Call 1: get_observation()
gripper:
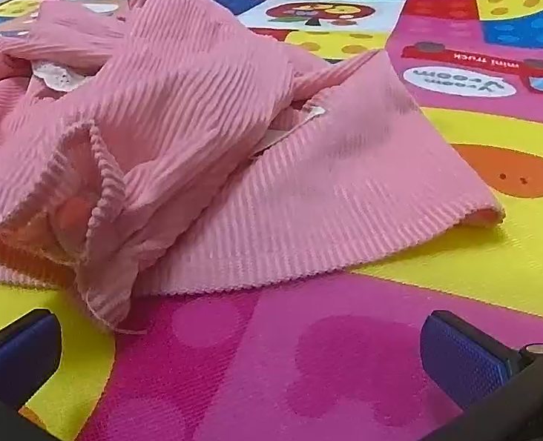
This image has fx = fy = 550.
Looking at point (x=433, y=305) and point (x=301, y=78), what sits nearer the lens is point (x=433, y=305).
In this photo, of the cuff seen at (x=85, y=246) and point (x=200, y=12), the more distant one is point (x=200, y=12).
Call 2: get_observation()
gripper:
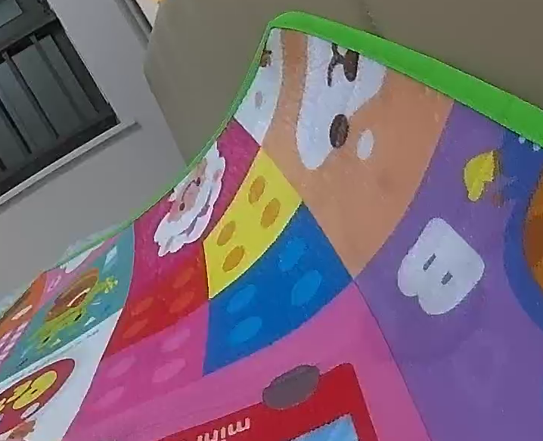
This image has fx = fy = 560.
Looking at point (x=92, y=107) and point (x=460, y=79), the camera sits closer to point (x=460, y=79).
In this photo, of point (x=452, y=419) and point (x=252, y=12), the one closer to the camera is point (x=452, y=419).
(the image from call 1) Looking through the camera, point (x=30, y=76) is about 38.6 cm away.
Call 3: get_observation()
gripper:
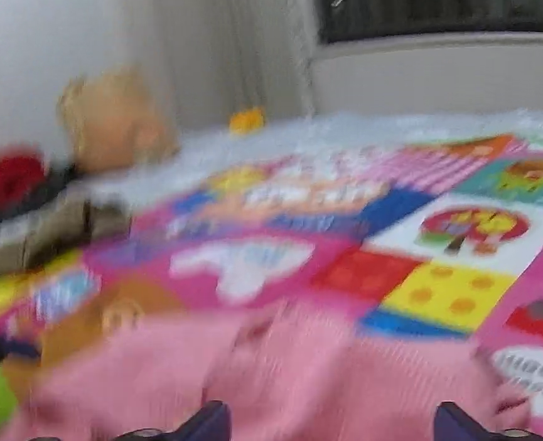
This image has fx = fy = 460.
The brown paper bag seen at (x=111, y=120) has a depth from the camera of 132.1 cm.
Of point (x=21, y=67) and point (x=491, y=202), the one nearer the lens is point (x=491, y=202).
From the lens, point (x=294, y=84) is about 245.3 cm away.
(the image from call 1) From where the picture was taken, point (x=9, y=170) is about 23.2 cm away.
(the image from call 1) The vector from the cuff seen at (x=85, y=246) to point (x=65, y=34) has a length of 30.0 cm.
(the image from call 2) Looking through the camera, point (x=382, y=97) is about 29.7 cm away.
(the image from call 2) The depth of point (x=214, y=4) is 56.2 cm.
